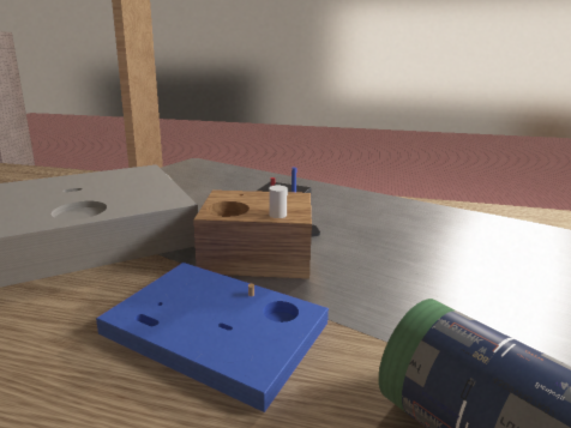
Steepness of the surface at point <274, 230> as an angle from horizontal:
90 degrees
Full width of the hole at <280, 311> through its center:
1 inch
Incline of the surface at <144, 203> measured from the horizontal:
0 degrees
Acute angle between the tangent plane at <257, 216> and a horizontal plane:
2 degrees
